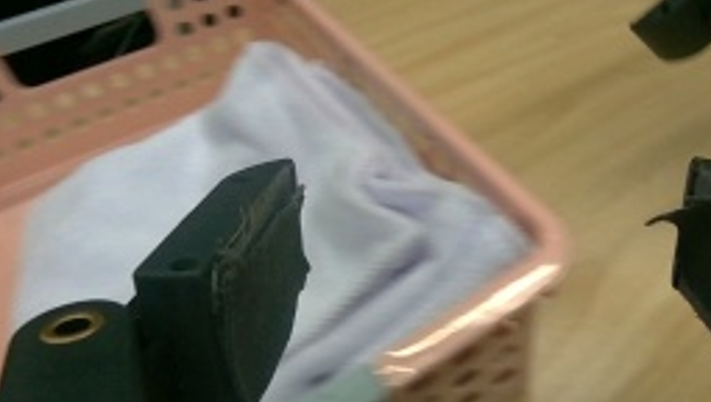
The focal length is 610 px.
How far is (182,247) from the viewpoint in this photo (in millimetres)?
80

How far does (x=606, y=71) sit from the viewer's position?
0.356 meters

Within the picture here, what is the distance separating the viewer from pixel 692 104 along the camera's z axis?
12.49 inches

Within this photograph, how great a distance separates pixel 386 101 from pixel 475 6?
9.63 inches

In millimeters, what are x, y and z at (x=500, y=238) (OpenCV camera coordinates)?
(42, 11, 169)

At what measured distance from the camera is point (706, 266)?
3.43 inches

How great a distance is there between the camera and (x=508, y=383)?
203mm

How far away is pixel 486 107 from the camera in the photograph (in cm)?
35.2

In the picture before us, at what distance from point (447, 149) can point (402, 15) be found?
278mm

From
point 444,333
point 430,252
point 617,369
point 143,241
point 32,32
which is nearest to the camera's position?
point 444,333

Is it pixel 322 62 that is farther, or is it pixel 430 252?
pixel 322 62

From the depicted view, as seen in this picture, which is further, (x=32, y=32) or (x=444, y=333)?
(x=32, y=32)

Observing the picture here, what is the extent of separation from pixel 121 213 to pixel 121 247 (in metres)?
0.017

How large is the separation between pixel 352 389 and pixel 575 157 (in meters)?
0.210

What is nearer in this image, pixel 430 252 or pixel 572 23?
pixel 430 252

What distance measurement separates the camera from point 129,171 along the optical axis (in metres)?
0.277

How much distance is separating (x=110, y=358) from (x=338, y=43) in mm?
216

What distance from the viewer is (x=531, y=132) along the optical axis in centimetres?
32.7

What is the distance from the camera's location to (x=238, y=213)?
0.088 meters

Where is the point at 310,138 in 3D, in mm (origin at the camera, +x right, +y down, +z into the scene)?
(-17, -26, 261)

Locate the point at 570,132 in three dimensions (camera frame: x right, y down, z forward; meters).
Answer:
(0.118, -0.038, 0.320)

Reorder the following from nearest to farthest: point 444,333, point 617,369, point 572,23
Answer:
point 444,333, point 617,369, point 572,23

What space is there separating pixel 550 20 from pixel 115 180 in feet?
0.980
